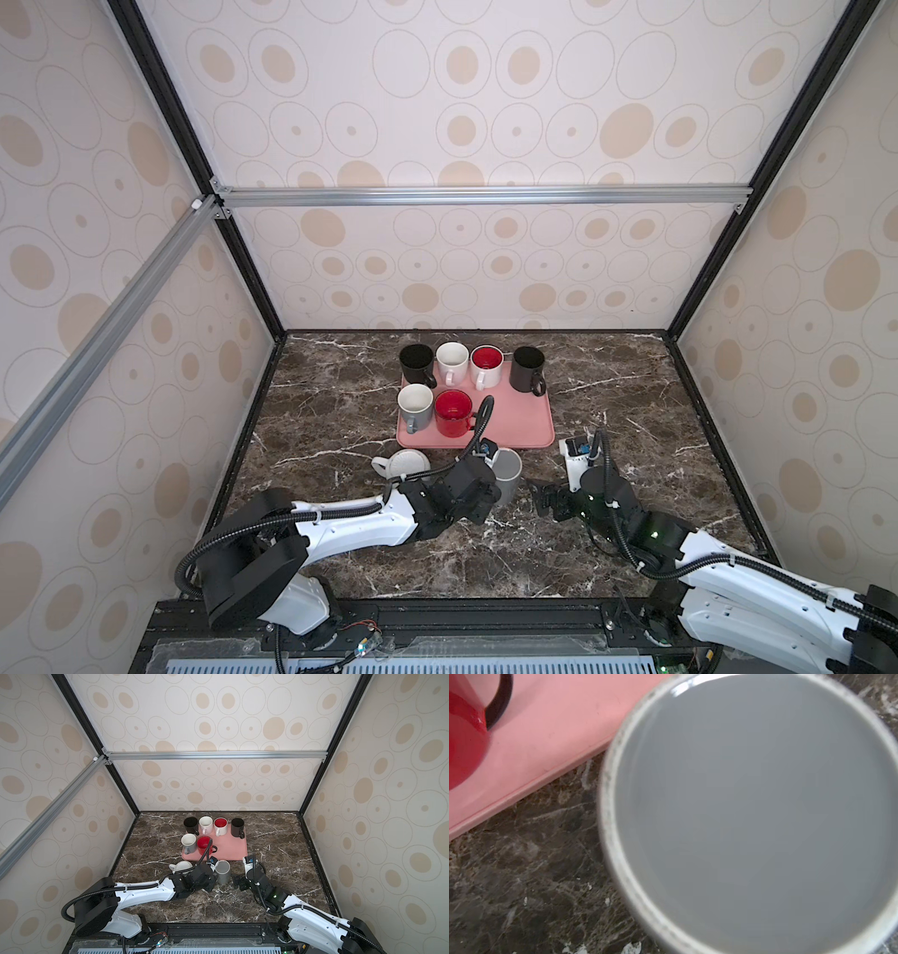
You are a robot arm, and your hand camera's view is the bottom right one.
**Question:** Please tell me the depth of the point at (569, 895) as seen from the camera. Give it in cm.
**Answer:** approx. 16.6 cm

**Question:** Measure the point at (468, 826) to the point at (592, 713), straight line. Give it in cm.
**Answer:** approx. 10.1 cm

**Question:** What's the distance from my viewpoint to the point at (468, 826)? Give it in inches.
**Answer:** approx. 6.5 in

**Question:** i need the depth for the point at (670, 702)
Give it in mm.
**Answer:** approx. 73 mm

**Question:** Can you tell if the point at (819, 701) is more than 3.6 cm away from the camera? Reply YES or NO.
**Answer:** YES

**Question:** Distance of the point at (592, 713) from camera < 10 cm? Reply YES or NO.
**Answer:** NO

